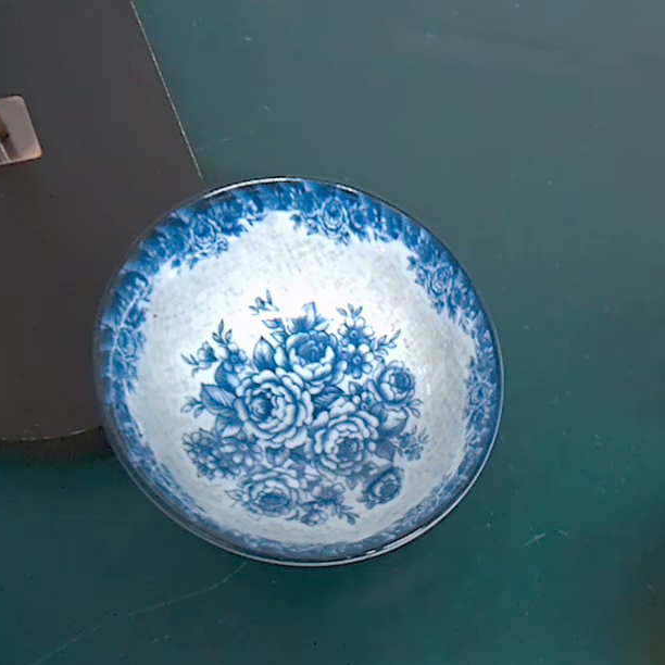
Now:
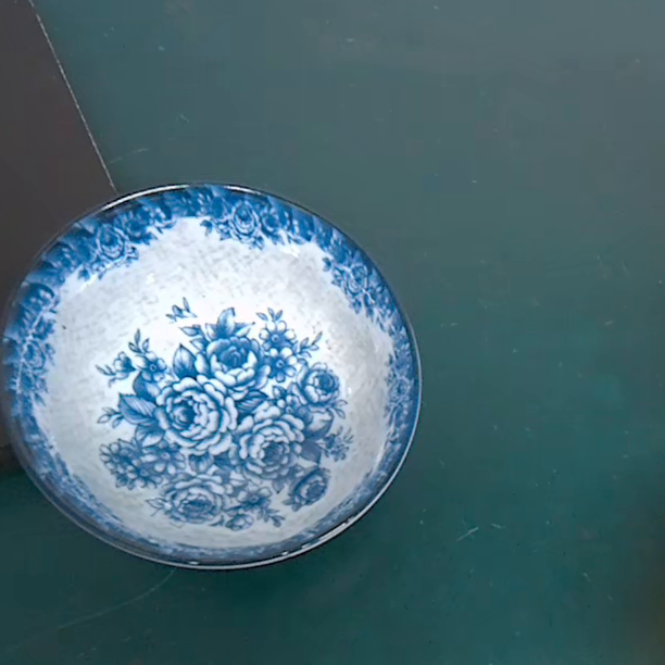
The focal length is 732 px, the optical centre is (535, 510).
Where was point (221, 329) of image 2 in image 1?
[301, 323]
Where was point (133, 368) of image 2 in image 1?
[215, 359]
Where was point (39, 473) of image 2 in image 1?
[131, 461]
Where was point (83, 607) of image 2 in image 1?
[157, 594]
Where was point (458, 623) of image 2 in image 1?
[522, 629]
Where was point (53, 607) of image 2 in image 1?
[129, 592]
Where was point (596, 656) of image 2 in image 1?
out of view
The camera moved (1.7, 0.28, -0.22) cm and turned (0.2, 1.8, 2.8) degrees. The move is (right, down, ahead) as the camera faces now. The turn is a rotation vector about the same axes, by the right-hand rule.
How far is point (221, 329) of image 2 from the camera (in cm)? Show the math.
Match in image 1: (301, 323)
Lens distortion: small, but non-square pixels can throw off triangulation
Depth by eye ≈ 25.7 cm
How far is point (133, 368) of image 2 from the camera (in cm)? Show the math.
Match in image 1: (215, 359)
Lens distortion: small, but non-square pixels can throw off triangulation
Depth by eye ≈ 24.3 cm
